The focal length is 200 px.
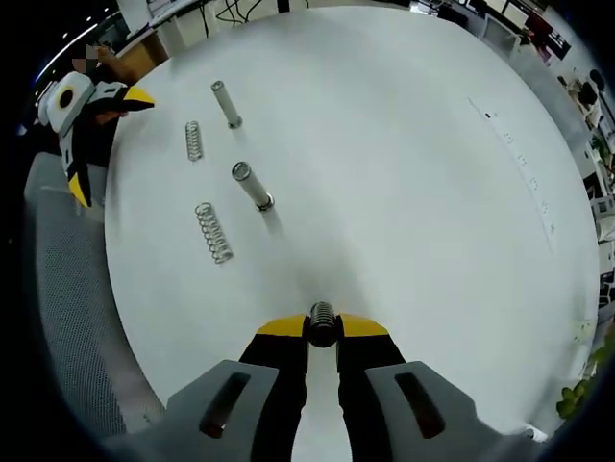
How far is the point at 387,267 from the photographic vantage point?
0.481 ft

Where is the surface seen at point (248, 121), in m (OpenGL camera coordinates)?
(-0.070, 0.109, -0.183)

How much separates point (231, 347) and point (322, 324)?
0.289ft

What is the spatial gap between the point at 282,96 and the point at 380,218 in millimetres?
167

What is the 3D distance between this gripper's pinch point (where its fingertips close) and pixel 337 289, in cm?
2.7

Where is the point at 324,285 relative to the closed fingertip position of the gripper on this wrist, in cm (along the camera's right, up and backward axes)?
(0.2, 1.9, -1.9)

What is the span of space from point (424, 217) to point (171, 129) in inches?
11.85

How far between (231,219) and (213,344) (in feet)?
0.35

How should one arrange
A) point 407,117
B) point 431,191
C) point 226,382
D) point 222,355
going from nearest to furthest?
1. point 226,382
2. point 222,355
3. point 431,191
4. point 407,117

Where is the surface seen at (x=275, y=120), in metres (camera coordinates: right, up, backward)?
(-0.040, 0.106, -0.182)

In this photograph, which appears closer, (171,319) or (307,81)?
(171,319)

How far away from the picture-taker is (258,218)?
158mm

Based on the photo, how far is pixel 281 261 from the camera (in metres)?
0.15

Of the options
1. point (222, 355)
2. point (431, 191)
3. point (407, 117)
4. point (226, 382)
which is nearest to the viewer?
point (226, 382)

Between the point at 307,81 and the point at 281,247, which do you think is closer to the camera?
the point at 281,247

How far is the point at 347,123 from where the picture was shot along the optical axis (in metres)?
0.18

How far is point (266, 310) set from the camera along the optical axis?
0.14m

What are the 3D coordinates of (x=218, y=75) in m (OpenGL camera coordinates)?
(-0.143, 0.222, -0.212)

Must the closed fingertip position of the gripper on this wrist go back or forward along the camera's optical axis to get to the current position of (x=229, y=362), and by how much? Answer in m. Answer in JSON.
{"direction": "back", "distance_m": 0.068}

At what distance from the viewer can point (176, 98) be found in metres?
0.21

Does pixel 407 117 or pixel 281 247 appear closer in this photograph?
pixel 281 247

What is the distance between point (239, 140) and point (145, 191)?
128mm

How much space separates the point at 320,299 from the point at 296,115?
173 mm

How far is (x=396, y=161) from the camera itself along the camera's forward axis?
16.9 centimetres

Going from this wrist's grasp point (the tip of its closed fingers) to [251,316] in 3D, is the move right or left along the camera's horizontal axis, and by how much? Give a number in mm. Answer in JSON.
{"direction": "left", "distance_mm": 53}

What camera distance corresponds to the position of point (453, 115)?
0.618 ft

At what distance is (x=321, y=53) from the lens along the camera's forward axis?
0.714 ft
